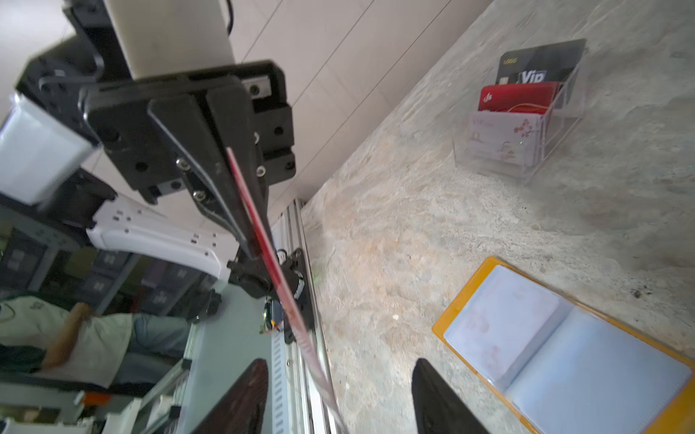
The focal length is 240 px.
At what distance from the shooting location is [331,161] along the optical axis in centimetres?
70.0

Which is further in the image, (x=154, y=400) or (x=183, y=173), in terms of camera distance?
(x=154, y=400)

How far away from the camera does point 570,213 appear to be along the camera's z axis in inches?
9.71

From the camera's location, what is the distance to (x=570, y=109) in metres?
0.27

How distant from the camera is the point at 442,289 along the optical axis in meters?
0.30

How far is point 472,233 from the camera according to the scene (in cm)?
30.8

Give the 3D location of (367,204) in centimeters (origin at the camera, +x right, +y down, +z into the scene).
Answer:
(6.4, -5.4, 48.7)

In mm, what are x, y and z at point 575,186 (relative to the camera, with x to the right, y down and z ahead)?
(251, -47, 255)

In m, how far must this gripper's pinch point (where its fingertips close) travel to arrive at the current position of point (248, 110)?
0.12

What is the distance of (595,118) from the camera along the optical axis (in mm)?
271

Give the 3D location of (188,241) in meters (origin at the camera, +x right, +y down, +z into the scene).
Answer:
(-0.227, 0.011, 0.379)

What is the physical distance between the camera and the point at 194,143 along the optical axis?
4.26 inches

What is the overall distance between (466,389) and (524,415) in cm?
5.0

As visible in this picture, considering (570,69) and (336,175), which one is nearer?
(570,69)

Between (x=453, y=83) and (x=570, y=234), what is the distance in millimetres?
360

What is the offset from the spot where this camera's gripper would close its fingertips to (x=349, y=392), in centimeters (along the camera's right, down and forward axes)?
(2.0, 14.9, 23.3)

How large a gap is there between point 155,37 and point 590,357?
339 millimetres

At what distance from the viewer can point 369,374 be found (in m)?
0.32

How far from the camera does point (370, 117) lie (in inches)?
25.71

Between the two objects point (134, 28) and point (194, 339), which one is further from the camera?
point (194, 339)

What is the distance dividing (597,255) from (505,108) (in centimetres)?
18.5

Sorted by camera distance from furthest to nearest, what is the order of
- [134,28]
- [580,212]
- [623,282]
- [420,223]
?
[420,223], [580,212], [623,282], [134,28]

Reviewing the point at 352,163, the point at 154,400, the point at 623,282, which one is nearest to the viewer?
the point at 623,282

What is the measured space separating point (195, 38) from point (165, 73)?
22 mm

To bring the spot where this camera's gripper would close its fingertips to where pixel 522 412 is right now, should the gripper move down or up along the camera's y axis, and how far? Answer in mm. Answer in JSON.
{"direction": "down", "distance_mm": 87}

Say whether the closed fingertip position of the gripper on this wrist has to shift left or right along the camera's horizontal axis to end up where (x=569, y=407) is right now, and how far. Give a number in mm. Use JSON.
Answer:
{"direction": "right", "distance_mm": 179}

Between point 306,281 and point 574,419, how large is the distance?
0.40m
